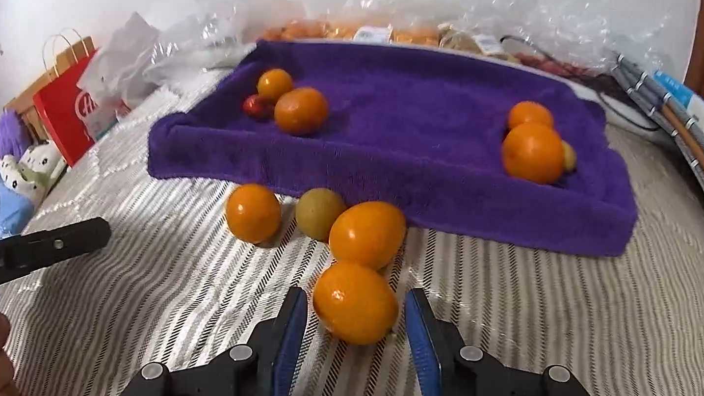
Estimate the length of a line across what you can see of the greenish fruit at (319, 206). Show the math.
Real size ≈ 2.7 cm
Edge pixels: (304, 234), (330, 189)
Size in the image = √((330 − 304)² + (234 − 189)²) = 52 px
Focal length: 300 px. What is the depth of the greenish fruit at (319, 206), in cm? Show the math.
Distance = focal length × real size ÷ size in the image = 300 × 2.7 ÷ 52 = 15.6 cm
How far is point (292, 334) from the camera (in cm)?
9.1
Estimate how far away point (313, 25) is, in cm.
40.1
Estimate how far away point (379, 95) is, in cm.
26.7
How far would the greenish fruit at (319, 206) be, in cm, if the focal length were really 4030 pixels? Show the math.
Distance = focal length × real size ÷ size in the image = 4030 × 2.7 ÷ 52 = 209.2 cm
